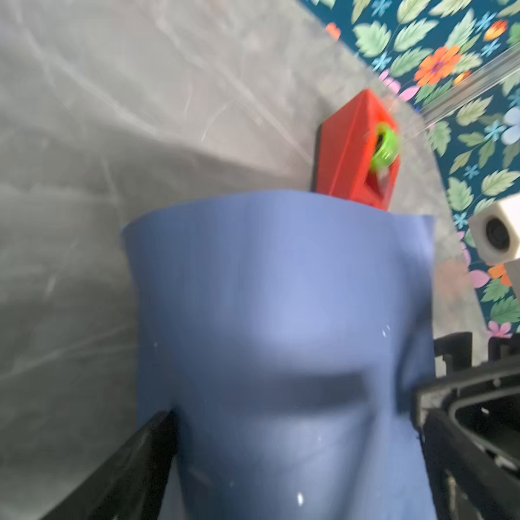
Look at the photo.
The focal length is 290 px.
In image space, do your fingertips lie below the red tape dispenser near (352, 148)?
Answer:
Yes.
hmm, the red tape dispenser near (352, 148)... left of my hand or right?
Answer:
Right.
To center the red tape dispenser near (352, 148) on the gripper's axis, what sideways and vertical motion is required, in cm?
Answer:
Right by 5.0 cm, then up by 5.5 cm.
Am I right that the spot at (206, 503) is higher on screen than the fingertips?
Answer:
No.
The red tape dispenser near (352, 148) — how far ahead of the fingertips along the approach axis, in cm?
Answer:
About 22.4 cm.
